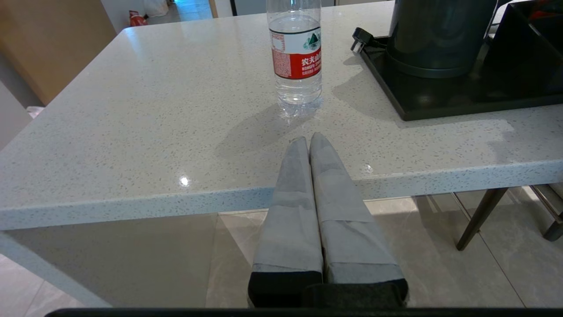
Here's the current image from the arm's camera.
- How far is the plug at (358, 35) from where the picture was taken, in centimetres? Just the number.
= 47.8
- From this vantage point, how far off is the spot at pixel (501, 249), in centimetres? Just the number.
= 110.9
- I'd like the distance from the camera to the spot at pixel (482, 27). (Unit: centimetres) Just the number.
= 38.4
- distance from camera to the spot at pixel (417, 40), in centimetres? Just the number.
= 40.3
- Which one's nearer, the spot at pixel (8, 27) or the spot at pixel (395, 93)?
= spot at pixel (395, 93)
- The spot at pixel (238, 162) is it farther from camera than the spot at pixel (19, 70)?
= No
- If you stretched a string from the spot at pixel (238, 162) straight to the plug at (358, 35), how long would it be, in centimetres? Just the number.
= 31.6
